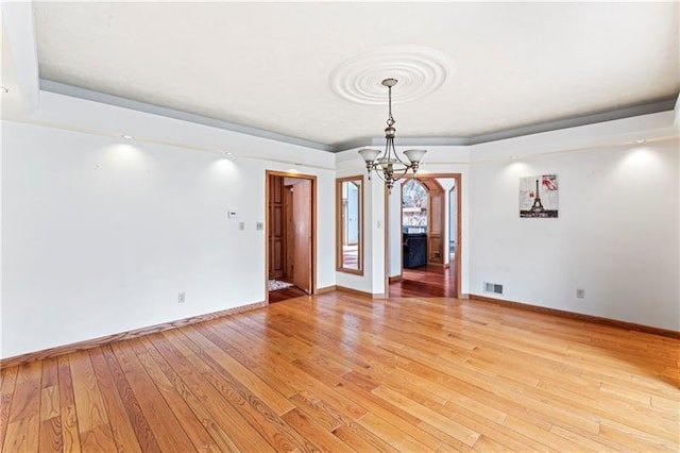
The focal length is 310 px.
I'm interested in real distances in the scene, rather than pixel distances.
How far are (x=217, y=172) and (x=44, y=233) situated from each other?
1.95 m

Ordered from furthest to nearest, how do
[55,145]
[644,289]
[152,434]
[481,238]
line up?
[481,238]
[644,289]
[55,145]
[152,434]

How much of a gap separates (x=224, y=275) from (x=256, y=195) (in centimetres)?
129

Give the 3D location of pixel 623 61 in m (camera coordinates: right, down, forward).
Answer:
(2.44, -1.42, 2.69)

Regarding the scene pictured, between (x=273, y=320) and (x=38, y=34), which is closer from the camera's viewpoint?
(x=38, y=34)

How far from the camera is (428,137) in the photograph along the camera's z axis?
17.2 feet

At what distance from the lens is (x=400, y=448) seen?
1927 mm

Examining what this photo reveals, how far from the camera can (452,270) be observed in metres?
8.04

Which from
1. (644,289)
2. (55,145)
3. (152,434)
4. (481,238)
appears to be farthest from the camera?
(481,238)

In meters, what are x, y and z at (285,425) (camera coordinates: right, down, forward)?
(-0.37, 1.36, 2.13)

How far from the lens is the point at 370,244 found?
543cm

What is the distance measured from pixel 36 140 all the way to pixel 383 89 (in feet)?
11.4

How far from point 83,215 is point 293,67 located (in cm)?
273

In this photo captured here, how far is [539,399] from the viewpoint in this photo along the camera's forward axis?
2.43m

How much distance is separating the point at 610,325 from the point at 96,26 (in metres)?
6.13

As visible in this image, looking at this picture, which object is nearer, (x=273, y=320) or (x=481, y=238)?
(x=273, y=320)

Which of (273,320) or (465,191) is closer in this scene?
(273,320)

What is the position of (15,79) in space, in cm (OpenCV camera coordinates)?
(-224, -102, 216)

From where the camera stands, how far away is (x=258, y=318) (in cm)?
439

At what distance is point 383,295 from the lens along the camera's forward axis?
5418 mm

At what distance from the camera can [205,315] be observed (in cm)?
430

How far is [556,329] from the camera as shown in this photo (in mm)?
3920

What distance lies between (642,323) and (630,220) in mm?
1276
